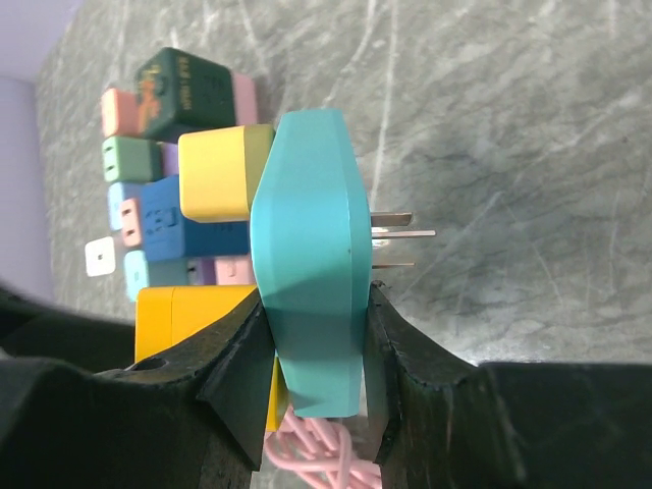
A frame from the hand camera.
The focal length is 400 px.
Operator: Which of the two, point (514,39) or point (198,171), is further from the camera?
Options: point (198,171) | point (514,39)
Robot: point (514,39)
Operator: Which is further off, point (434,164) or point (52,54)?
Options: point (52,54) | point (434,164)
Robot: point (52,54)
Operator: I want to know how far point (364,415) is from the camera.
Options: 55 centimetres | 29 centimetres
Robot: 29 centimetres
